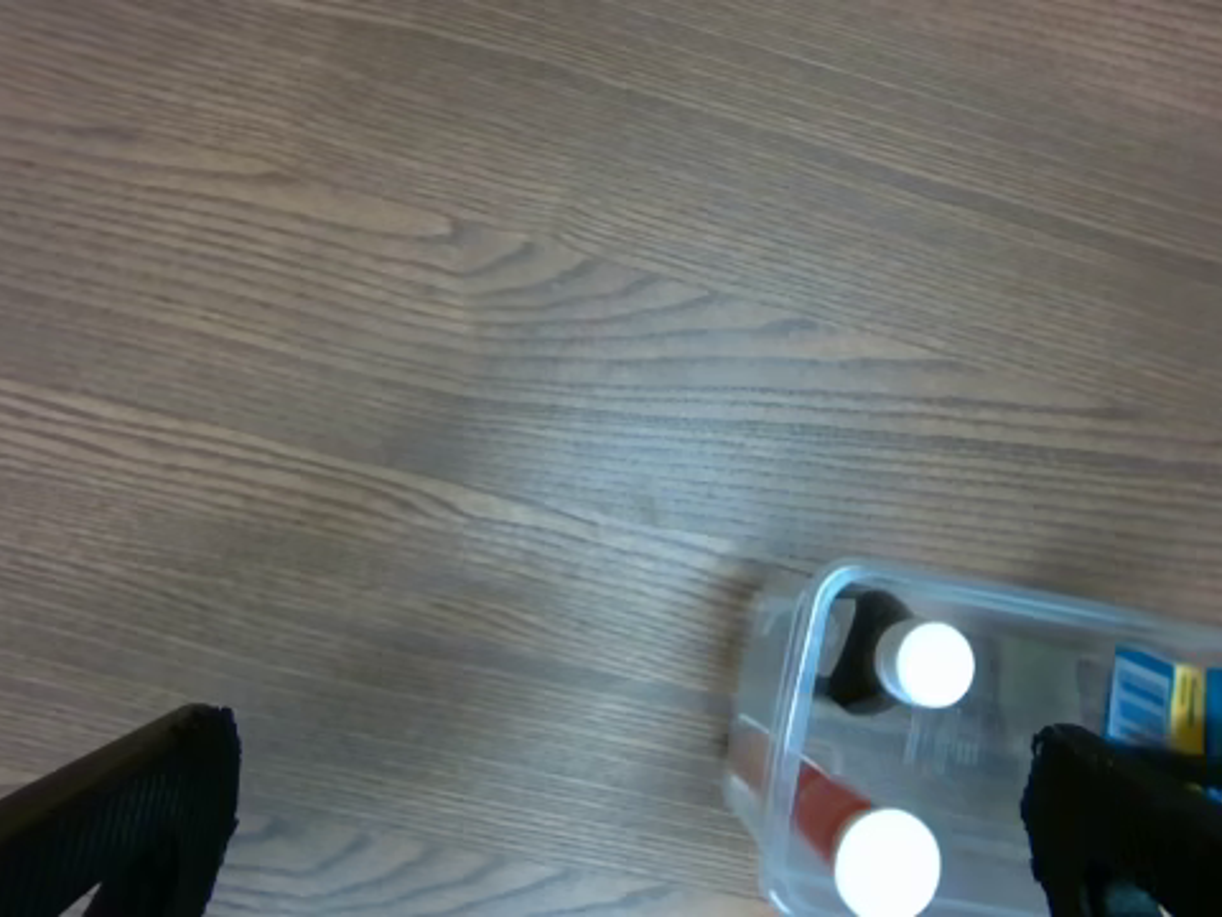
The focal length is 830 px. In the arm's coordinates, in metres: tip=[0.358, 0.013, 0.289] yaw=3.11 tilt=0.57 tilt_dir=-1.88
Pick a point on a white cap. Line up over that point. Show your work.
White cap: at (889, 857)
Where the gripper would land: (516, 585)
Error right in the picture ≈ 0.108 m
Error up in the picture ≈ -0.073 m
Picture right, in the arm's axes = (cos(yaw), sin(yaw)) = (cos(3.11), sin(3.11)) = (-1.000, 0.032)
Picture up, in the arm's axes = (-sin(yaw), cos(yaw)) = (-0.032, -1.000)
Move = error right · picture right + error up · picture up = 0.108 · (-1.000, 0.032) + (-0.073) · (-0.032, -1.000) = (-0.106, 0.076) m
New position = tip + move = (0.358, 0.013) + (-0.106, 0.076) = (0.252, 0.089) m
Length of the move = √((-0.106)² + 0.076²) = 0.130 m
Lined up before moving (within 0.02 m)? 0.130 ≥ 0.02, so no
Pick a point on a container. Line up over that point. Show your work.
Container: at (912, 760)
Where the gripper would land: (516, 585)
Error right in the picture ≈ 0.197 m
Error up in the picture ≈ -0.086 m
Picture right, in the arm's axes = (cos(yaw), sin(yaw)) = (cos(3.11), sin(3.11)) = (-1.000, 0.032)
Picture up, in the arm's axes = (-sin(yaw), cos(yaw)) = (-0.032, -1.000)
Move = error right · picture right + error up · picture up = 0.197 · (-1.000, 0.032) + (-0.086) · (-0.032, -1.000) = (-0.194, 0.092) m
New position = tip + move = (0.358, 0.013) + (-0.194, 0.092) = (0.164, 0.105) m
Length of the move = √((-0.194)² + 0.092²) = 0.215 m
Lined up before moving (within 0.02 m)? 0.215 ≥ 0.02, so no
